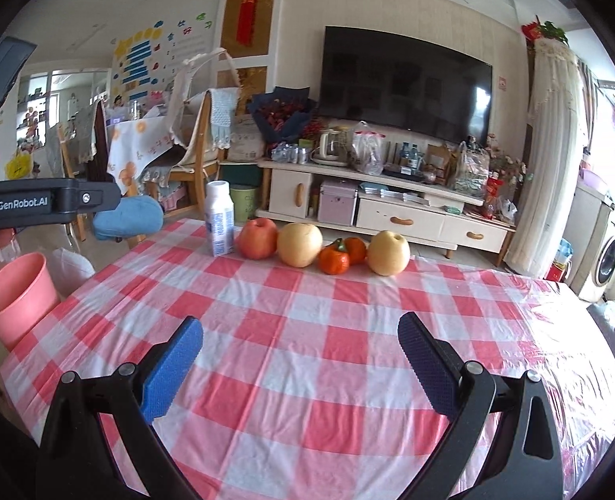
Which one is more distant from the lens: point (225, 166) or point (309, 261)? -> Point (225, 166) is further away.
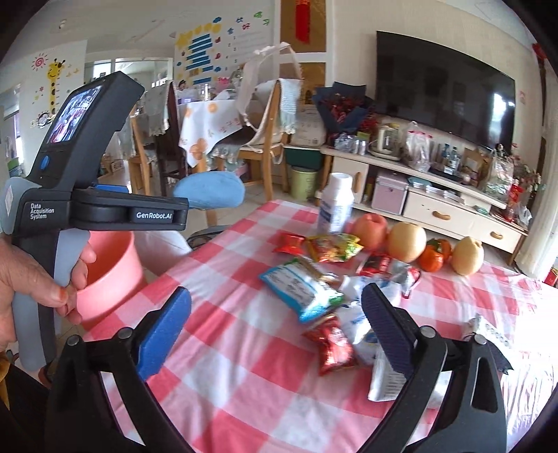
Which one is more distant from the lens: point (286, 110) or point (245, 238)? -> Point (286, 110) is further away.
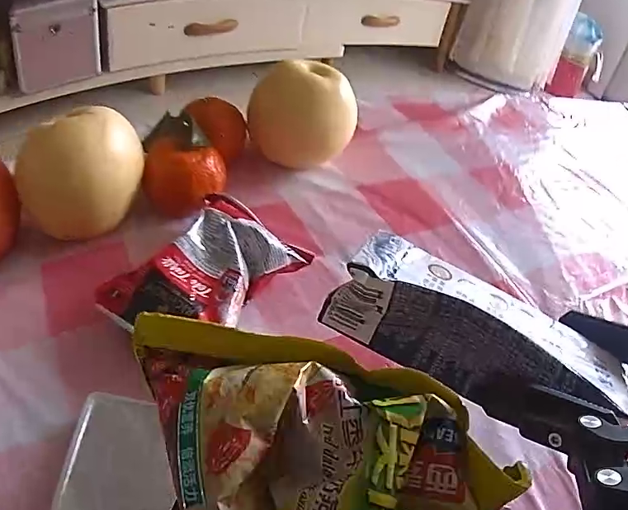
Which one is more distant from the lens: point (605, 501) or point (148, 476)? -> Point (148, 476) is further away.
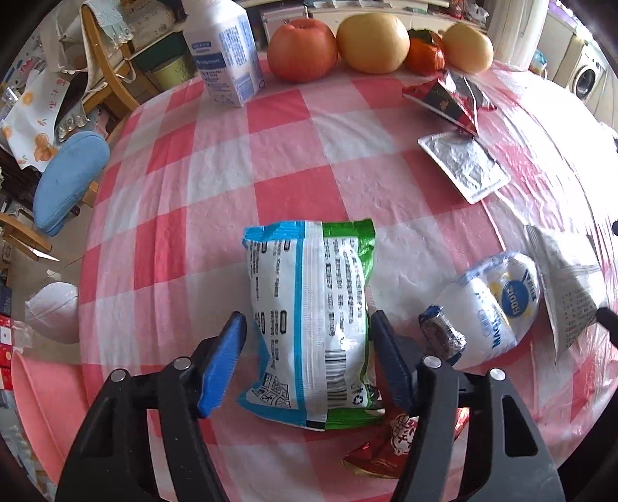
Which one is more distant from the lens: point (224, 273) or point (131, 184)? -> Point (131, 184) is further away.
